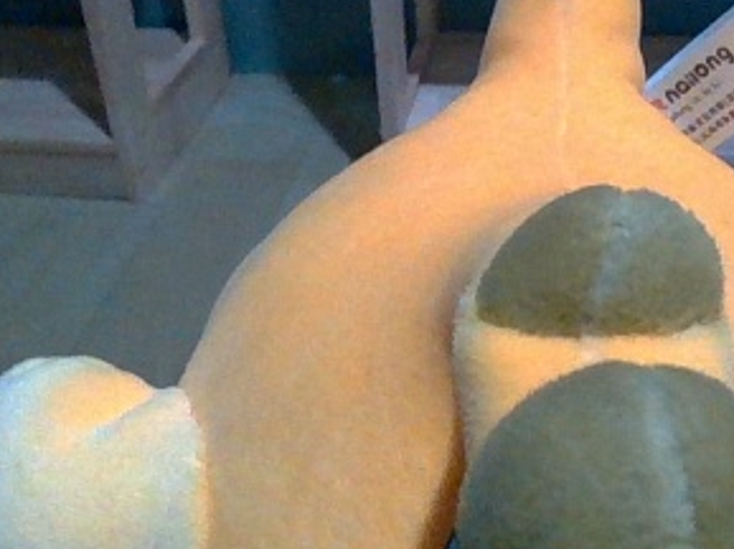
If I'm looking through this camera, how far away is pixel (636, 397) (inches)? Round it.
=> Around 3 inches.
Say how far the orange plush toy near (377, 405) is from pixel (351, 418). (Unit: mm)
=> Around 4 millimetres.
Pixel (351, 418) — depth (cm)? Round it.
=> Around 13 centimetres.
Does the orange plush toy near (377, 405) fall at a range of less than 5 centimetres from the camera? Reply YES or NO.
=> NO.
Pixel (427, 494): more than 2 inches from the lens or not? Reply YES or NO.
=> YES.
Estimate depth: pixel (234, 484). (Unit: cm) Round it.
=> Around 14 centimetres.
